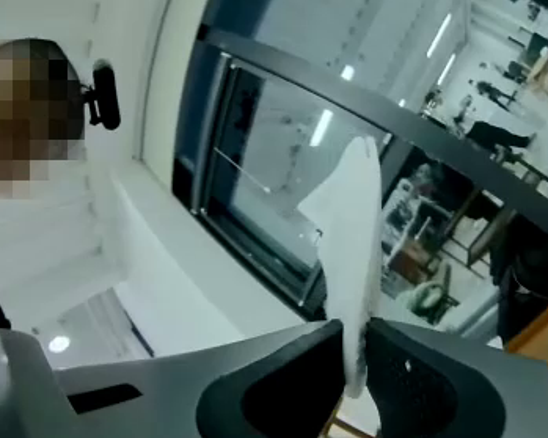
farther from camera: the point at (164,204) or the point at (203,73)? point at (164,204)
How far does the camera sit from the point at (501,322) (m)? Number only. 0.438
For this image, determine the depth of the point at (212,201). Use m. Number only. 1.346
